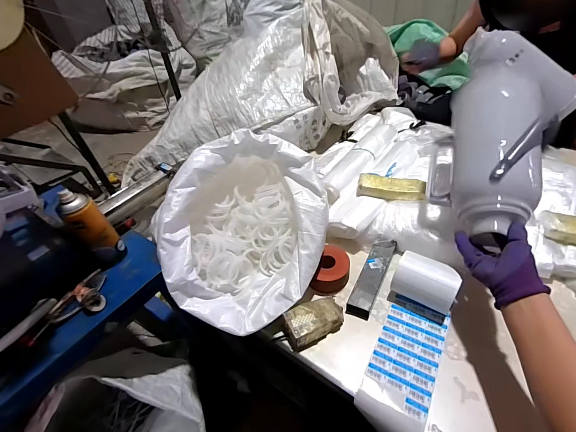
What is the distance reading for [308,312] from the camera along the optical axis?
55.2cm

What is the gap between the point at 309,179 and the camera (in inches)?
24.31

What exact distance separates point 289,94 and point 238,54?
0.719ft

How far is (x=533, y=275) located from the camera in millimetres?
424

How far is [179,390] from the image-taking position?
71.3 centimetres

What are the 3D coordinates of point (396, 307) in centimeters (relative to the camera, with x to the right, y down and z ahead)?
(21.7, 18.5, 58.2)

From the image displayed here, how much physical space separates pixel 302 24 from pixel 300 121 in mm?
341

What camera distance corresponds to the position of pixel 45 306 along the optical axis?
0.572 meters

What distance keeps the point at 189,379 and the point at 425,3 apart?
2794mm

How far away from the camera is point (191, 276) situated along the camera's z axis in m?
0.554

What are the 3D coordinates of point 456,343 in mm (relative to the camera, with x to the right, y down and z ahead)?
(307, 231, 520)

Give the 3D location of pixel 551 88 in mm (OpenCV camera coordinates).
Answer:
(732, -351, 834)

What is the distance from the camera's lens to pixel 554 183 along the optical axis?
689mm

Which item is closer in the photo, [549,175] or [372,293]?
[372,293]

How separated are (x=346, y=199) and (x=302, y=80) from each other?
1.534 feet

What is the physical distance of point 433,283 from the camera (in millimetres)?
535

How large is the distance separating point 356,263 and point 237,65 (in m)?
0.734

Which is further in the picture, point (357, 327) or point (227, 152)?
point (227, 152)

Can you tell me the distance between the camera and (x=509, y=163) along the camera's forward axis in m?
0.504

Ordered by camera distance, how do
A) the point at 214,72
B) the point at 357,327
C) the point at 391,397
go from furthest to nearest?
1. the point at 214,72
2. the point at 357,327
3. the point at 391,397

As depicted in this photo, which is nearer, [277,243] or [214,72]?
[277,243]

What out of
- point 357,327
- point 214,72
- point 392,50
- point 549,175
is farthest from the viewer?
point 392,50

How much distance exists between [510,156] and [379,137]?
0.447 metres
